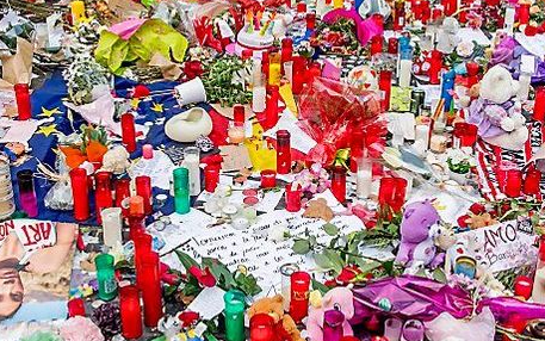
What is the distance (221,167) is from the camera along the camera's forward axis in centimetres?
433

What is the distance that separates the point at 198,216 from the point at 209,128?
74cm

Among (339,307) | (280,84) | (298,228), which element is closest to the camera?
(339,307)

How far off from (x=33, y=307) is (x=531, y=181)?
2.43 metres

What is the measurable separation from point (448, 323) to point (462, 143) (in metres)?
1.68

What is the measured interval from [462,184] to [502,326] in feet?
3.77

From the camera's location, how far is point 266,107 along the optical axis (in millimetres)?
4901

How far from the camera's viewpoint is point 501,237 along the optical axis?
3.56m

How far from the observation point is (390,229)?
149 inches

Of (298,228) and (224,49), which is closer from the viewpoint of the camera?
(298,228)

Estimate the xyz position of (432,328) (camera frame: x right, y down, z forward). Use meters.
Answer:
(0.61, 0.60, 3.17)

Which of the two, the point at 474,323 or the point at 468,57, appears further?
the point at 468,57

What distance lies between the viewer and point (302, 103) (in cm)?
480

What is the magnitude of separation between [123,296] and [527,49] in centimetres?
394

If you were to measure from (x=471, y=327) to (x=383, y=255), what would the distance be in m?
0.65

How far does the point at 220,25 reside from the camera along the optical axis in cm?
579

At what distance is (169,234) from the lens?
12.7 ft

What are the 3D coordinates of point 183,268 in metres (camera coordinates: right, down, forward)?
(-0.39, 0.43, 3.62)

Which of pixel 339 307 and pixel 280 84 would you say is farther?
pixel 280 84

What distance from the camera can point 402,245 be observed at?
11.7 ft

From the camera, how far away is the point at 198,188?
13.9 feet

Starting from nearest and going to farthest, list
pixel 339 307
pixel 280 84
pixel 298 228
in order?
pixel 339 307 → pixel 298 228 → pixel 280 84

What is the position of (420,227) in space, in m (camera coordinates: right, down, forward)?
(0.63, 0.24, 3.52)
